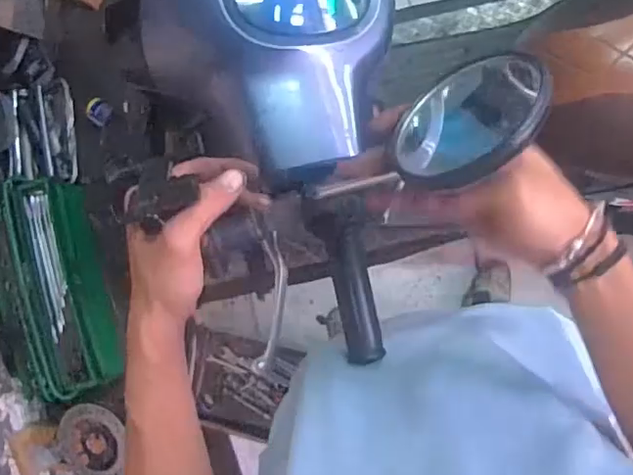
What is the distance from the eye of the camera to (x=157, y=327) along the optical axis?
1.403 feet

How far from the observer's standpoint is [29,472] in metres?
1.495

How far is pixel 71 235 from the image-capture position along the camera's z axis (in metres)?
1.487

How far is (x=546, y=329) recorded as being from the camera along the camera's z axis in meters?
0.540

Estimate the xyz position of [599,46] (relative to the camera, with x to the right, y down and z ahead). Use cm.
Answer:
(39.3, -25.7, 73.8)

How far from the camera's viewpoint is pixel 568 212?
14.70 inches

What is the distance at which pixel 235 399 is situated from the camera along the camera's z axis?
1.603 meters

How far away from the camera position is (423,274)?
1501 millimetres

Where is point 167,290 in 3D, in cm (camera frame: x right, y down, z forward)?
(-10.6, 4.0, 42.2)

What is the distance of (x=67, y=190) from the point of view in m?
1.474

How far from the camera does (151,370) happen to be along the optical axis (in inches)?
16.97
